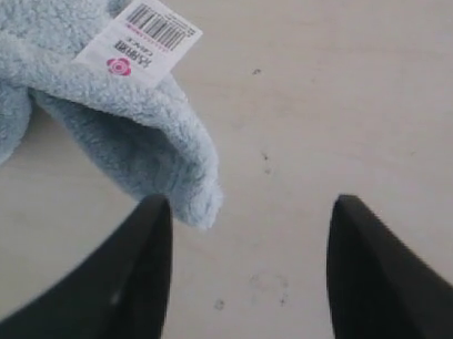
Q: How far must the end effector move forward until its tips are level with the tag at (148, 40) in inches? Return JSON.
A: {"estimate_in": 4.0}
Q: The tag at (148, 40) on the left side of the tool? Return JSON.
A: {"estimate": true}
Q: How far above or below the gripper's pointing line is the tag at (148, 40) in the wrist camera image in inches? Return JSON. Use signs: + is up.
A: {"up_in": 0.7}
